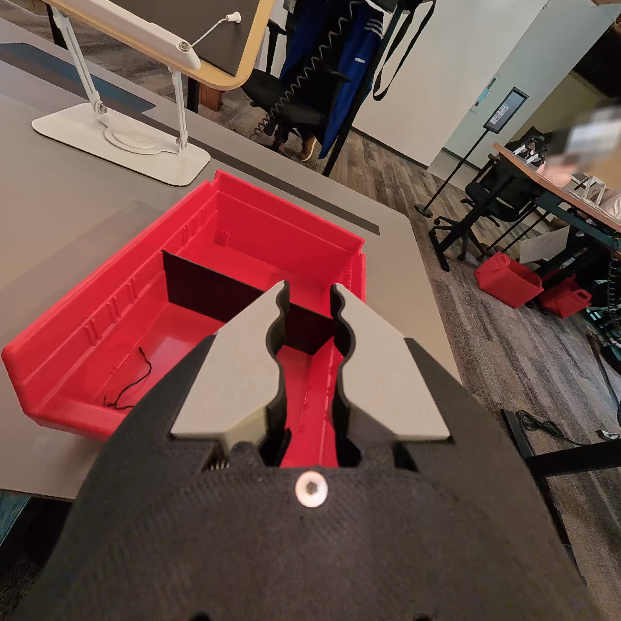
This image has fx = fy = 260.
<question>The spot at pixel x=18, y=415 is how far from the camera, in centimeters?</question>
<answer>The spot at pixel x=18, y=415 sits about 19.7 cm away.</answer>
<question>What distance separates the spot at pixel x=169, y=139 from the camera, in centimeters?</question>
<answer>51.4 cm.</answer>
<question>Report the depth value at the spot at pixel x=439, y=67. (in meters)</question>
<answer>It's about 3.456 m away.</answer>
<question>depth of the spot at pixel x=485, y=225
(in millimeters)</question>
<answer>Somewhere near 3788 mm.</answer>
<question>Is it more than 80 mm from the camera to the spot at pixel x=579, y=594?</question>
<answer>no</answer>
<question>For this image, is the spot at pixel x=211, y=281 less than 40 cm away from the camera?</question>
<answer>yes</answer>
